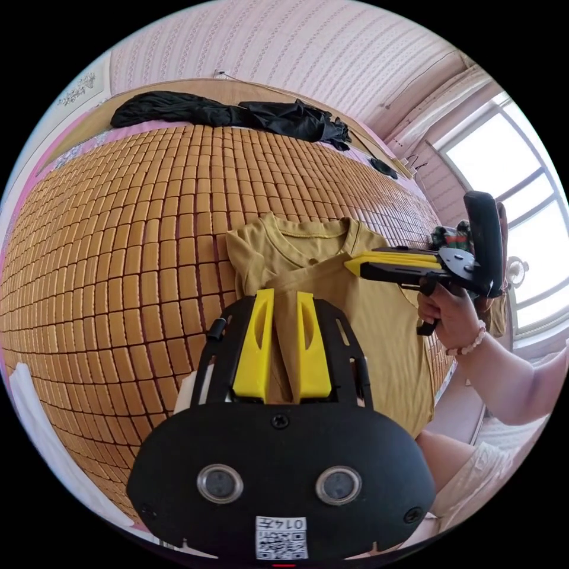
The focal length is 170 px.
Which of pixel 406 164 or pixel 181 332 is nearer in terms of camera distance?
pixel 181 332

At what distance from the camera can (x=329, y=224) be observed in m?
0.336

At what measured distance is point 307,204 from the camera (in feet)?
1.120

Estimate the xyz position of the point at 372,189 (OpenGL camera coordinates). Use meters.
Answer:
(0.322, 0.383, -0.526)

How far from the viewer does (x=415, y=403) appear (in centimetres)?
29.7

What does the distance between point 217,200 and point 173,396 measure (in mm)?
310

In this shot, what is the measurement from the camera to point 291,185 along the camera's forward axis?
34.2 centimetres

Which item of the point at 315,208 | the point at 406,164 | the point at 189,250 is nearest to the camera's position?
the point at 189,250

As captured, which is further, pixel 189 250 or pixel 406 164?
pixel 406 164

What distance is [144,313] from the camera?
0.169 meters

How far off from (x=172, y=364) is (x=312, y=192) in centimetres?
43.4

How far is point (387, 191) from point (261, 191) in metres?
0.632

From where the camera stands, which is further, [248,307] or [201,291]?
[201,291]

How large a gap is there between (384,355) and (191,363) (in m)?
0.347

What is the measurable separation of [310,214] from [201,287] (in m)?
0.260

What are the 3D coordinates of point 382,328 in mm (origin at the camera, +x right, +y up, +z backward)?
(203, -82, -323)

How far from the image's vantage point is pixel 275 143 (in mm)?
381

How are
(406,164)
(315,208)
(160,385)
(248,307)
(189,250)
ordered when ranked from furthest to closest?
(406,164), (315,208), (189,250), (160,385), (248,307)

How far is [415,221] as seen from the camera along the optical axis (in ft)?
2.127

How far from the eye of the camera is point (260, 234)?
259 mm

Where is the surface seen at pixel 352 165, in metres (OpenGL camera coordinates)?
(0.258, 0.501, -0.536)

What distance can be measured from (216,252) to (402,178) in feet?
4.470

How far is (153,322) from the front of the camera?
0.172 metres
